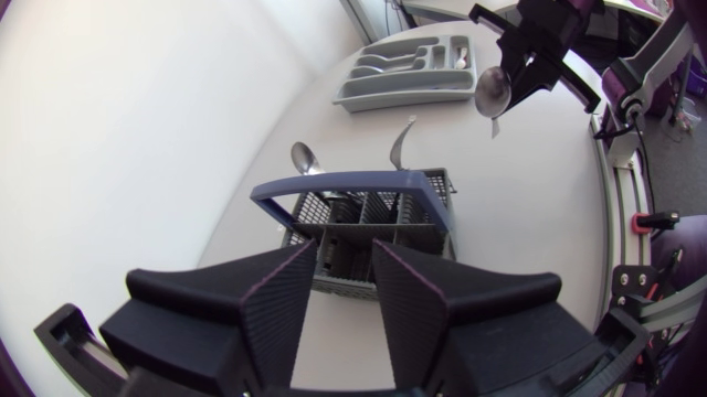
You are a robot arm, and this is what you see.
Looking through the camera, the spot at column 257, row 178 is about 70.2 cm away.
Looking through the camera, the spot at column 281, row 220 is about 33.4 cm away.
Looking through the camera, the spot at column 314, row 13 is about 93.1 cm away.
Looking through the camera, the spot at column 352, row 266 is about 37.1 cm away.
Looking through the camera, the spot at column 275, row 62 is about 81.4 cm away.
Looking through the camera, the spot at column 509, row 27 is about 16.7 cm away.
